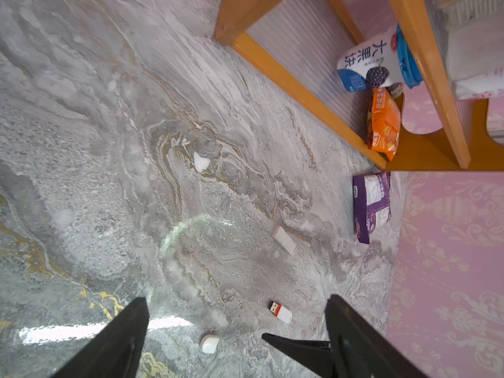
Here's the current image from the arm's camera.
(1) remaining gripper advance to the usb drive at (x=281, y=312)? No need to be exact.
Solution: around 14 cm
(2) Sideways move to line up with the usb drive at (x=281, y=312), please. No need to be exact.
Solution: 7 cm right
